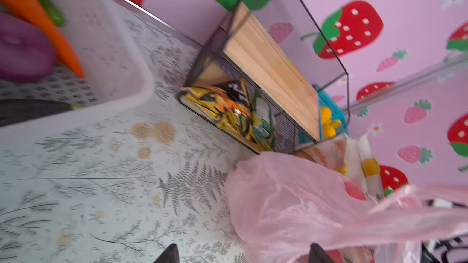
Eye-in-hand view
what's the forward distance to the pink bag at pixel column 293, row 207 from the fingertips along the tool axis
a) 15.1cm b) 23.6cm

a

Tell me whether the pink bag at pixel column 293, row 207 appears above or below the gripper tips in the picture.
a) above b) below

a

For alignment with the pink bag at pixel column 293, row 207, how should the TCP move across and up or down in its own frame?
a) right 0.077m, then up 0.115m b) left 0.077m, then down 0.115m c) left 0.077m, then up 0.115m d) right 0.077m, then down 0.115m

d

